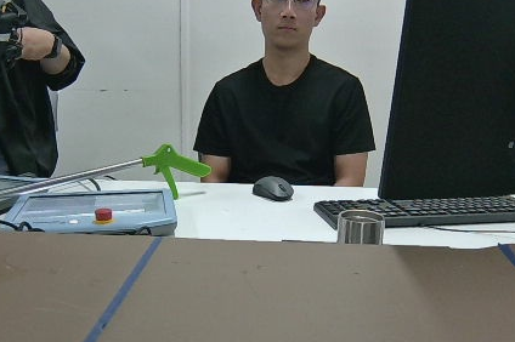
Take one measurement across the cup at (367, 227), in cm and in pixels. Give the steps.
Physical size ≈ 5.6 cm
Edge pixels: (338, 227), (384, 227)
Apparent size = 384 - 338 = 46 px
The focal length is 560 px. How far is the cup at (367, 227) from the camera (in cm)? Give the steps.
Depth = focal length * physical size / apparent size = 560 * 5.6 / 46 = 68.2 cm
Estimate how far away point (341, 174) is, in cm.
153.2
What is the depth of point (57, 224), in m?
0.93
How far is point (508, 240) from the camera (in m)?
0.97
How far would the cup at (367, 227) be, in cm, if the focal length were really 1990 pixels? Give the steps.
Depth = focal length * physical size / apparent size = 1990 * 5.6 / 46 = 242.3 cm
